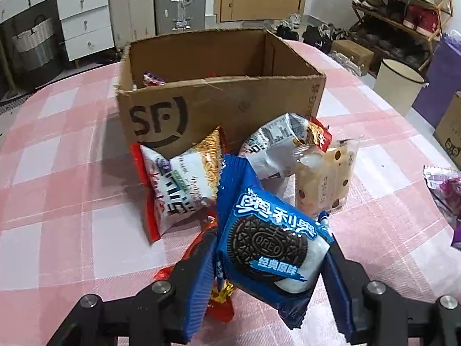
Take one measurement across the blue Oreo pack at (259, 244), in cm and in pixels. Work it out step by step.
Actual span ≈ 4.4 cm
Edge pixels: (229, 280), (292, 206)
Span in pixels = √((292 - 229)² + (280 - 206)²) = 97 px
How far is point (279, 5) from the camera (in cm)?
243.3
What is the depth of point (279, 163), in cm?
24.6
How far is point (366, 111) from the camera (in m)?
0.480
